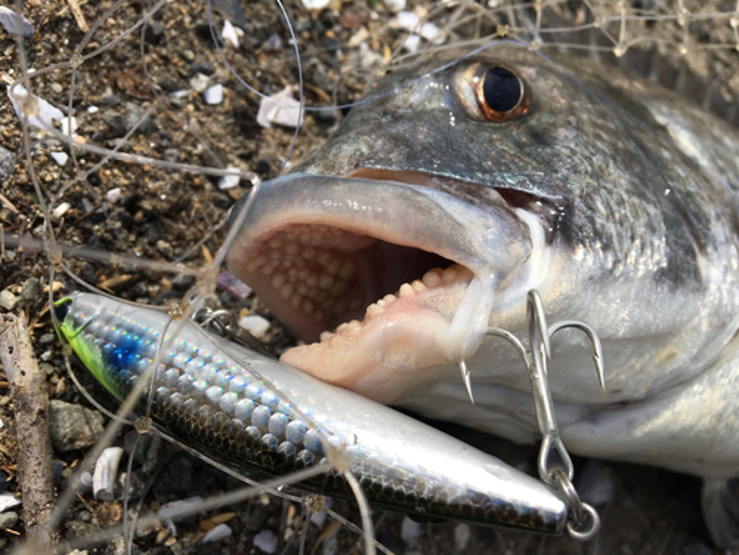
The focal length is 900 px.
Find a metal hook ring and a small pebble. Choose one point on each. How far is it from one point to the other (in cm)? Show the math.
Metal hook ring: pixel (580, 509), depth: about 16.1 cm
Small pebble: pixel (73, 425), depth: about 18.3 cm
Offset across the image: about 9.8 cm
Depth offset = 18.3 - 16.1 = 2.2 cm
Total distance = sqrt(offset across the image^2 + depth offset^2) = sqrt(9.8^2 + 2.2^2) = 10.0 cm
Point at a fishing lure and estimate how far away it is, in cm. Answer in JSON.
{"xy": [296, 422], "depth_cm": 15.8}
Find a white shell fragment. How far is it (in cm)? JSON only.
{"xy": [107, 474], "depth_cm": 18.3}
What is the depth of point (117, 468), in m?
0.187
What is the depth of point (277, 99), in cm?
24.2
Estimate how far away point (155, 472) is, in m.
0.190
